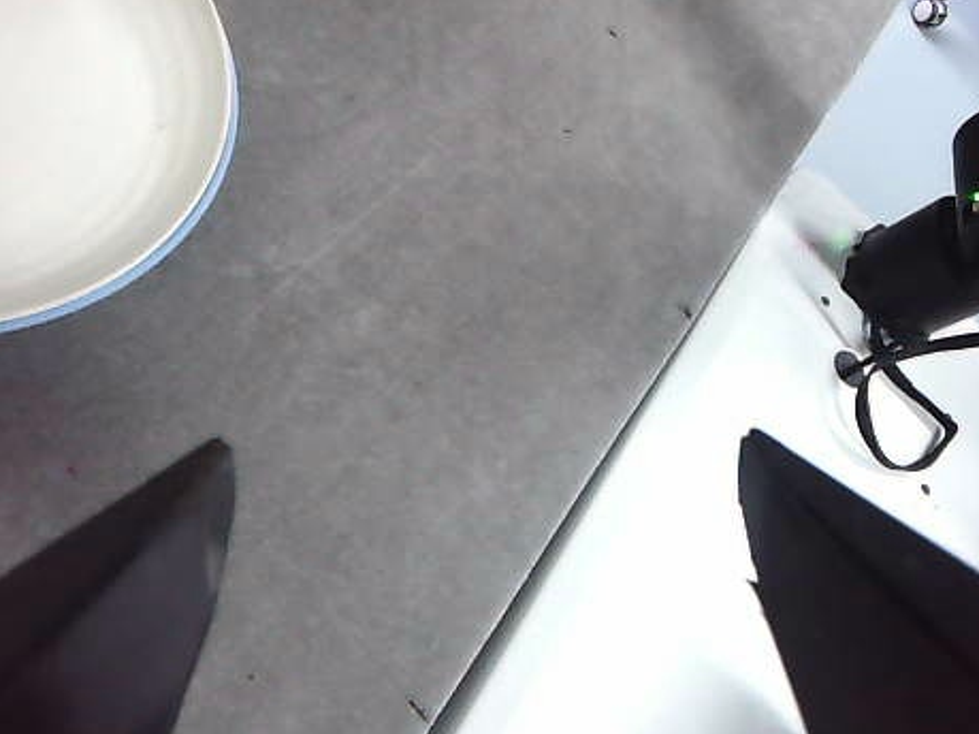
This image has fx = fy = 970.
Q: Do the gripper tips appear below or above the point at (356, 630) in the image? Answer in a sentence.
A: The gripper tips appear above the point at (356, 630) in the image.
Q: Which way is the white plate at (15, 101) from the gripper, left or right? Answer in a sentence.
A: The side of the gripper that the white plate at (15, 101) is on is the left.
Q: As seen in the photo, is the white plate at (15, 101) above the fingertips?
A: Yes.
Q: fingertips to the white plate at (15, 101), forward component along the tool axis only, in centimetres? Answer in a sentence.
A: Along where the gripper points, the separation between its tips and the white plate at (15, 101) is 21.9 cm.
